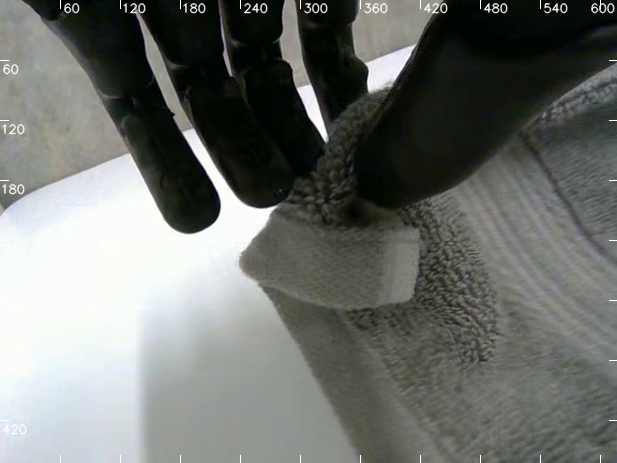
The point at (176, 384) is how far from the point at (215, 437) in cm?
about 4.0 cm
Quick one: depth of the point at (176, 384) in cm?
about 19.9 cm
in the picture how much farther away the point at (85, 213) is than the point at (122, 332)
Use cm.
about 17.6 cm
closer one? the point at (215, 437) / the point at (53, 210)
the point at (215, 437)
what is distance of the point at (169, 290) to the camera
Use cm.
about 26.4 cm
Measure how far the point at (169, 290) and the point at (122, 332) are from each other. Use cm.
about 3.6 cm
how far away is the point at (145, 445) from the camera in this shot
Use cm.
about 17.6 cm
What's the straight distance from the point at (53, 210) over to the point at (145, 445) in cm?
about 36.7 cm
